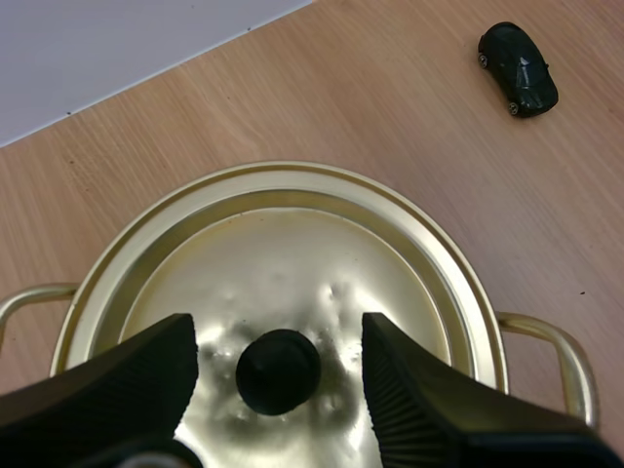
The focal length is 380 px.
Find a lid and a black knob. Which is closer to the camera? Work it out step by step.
Lid: at (292, 243), depth ~ 16.1 cm
Black knob: at (278, 370), depth ~ 11.5 cm
Depths: 11.5 < 16.1
Closer: black knob
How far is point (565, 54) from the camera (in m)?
0.268
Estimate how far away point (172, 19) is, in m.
0.265
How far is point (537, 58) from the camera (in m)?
0.243
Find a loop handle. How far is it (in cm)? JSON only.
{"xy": [561, 351], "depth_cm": 12.8}
